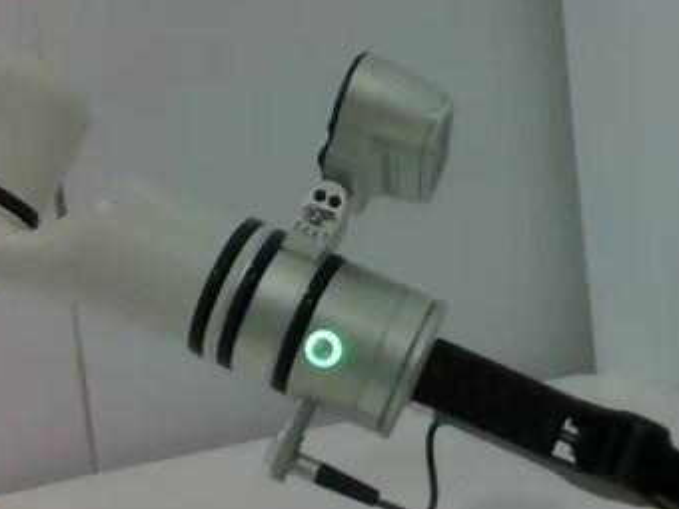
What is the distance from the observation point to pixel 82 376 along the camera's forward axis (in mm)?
733

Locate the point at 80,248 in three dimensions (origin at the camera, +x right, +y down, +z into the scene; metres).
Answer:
(-0.081, -0.002, 0.389)

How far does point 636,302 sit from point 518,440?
1.370ft

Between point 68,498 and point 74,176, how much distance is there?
0.182 meters

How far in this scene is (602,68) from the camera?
79.0 cm

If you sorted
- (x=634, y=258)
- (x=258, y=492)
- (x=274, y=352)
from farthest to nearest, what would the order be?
(x=634, y=258), (x=258, y=492), (x=274, y=352)

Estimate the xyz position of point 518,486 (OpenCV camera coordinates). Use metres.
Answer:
(0.085, 0.111, 0.575)

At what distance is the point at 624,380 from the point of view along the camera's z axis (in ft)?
2.627

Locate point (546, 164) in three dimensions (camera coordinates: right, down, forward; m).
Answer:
(0.145, -0.064, 0.844)

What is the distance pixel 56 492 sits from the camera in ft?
2.231

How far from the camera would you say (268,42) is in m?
0.756

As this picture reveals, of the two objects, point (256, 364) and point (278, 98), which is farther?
point (278, 98)

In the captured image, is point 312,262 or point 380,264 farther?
point 380,264

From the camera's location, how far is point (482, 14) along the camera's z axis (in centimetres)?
81.5

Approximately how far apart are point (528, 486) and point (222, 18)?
13.56 inches

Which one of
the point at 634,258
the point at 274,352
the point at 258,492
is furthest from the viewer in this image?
the point at 634,258

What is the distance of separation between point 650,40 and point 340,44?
195mm

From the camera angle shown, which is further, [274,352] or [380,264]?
[380,264]

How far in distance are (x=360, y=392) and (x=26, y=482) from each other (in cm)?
39.6

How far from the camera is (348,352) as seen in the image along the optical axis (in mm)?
388

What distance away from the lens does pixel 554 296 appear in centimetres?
85.7

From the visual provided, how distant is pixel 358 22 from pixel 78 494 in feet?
1.101

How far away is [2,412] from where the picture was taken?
717 millimetres
